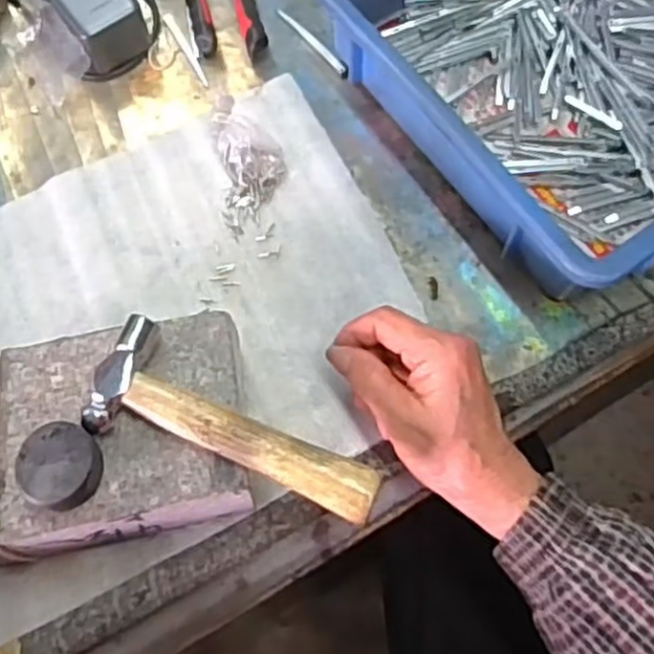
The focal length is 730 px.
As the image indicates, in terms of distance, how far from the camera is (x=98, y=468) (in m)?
0.39

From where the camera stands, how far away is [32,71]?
0.55 metres

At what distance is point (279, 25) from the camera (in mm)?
575

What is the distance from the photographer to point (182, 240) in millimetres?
503

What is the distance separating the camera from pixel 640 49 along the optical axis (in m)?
0.54

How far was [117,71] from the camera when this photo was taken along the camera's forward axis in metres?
0.56

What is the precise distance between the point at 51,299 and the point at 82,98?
6.89 inches

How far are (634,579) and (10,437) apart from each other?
308 millimetres

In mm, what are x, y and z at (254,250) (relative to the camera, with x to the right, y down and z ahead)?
(-51, -57, 503)

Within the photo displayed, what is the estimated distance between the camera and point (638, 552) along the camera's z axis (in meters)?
0.38

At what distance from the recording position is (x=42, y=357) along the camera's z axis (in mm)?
409

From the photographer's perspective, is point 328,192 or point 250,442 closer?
point 250,442

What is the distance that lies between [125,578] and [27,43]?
41.2 cm

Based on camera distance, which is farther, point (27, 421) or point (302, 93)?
point (302, 93)

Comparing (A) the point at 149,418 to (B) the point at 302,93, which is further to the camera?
(B) the point at 302,93

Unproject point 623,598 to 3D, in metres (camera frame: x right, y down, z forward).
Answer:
(0.132, 0.115, 0.380)

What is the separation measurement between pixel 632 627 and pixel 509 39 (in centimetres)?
39.6

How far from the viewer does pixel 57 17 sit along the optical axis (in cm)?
53.1

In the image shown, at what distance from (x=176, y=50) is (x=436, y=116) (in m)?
0.24

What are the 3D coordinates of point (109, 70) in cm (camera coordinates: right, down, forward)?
(-17.7, -20.9, 55.2)

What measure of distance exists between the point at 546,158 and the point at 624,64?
10.6 cm
